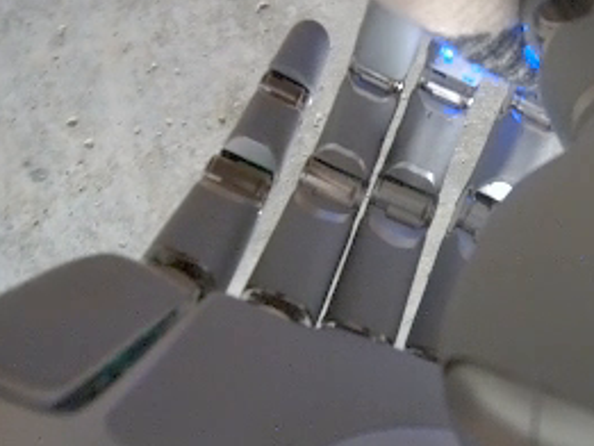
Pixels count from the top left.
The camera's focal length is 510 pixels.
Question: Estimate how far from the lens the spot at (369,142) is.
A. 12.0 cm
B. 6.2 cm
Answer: A.

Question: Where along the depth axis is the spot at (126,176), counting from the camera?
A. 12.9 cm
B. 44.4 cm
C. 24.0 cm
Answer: B.

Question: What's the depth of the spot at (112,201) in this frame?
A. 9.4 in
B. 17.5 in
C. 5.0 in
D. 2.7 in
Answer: B.

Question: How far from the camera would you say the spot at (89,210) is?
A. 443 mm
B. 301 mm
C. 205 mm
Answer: A.

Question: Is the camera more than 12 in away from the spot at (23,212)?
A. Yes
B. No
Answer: A.

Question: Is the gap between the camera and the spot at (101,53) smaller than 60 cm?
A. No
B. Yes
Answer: B.

